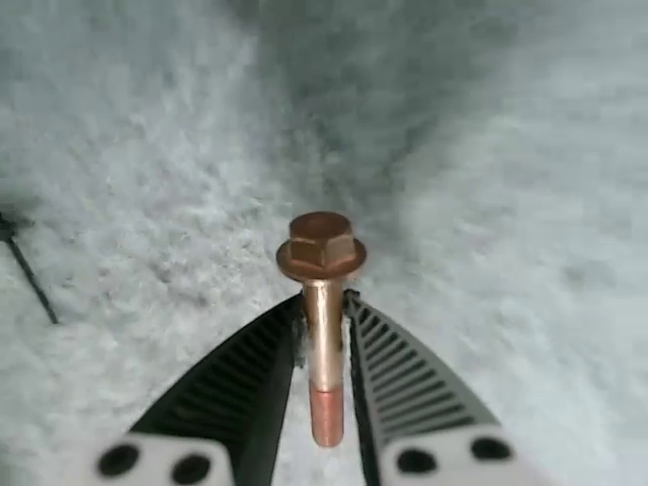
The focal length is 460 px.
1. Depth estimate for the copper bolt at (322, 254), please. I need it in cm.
Roughly 10.9 cm.
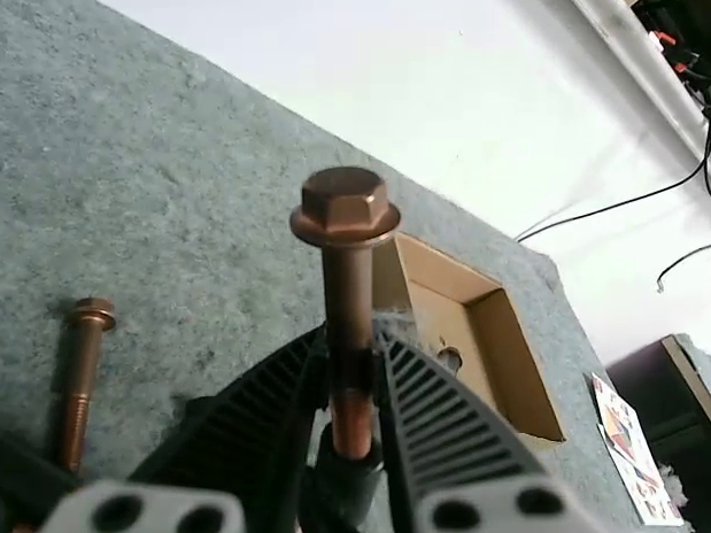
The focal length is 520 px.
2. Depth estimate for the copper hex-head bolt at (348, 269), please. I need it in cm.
Roughly 10.9 cm.
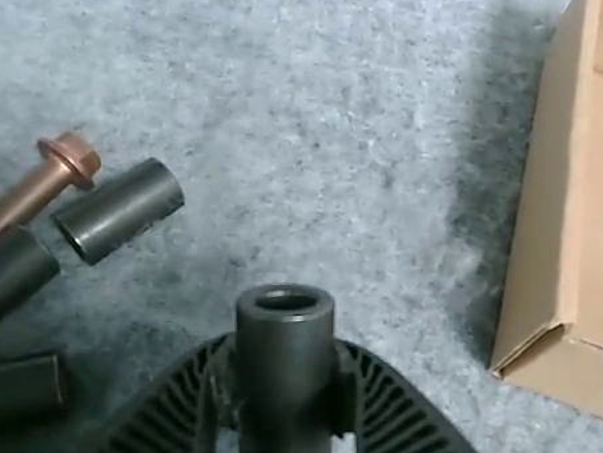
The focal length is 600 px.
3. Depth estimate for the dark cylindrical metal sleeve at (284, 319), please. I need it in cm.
Roughly 10.7 cm.
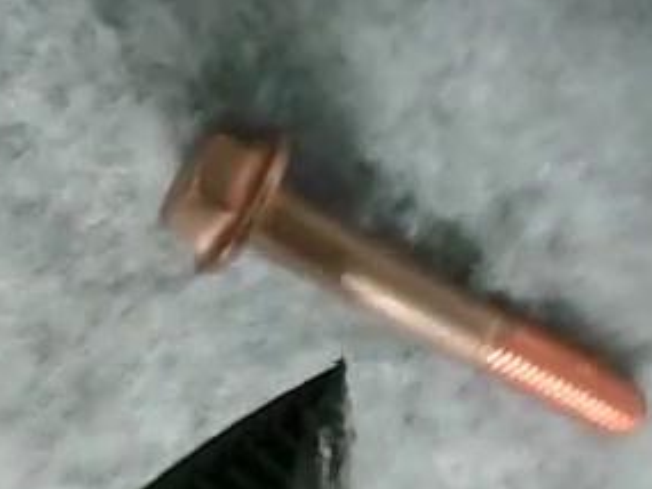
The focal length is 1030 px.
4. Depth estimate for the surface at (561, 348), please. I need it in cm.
Roughly 15.0 cm.
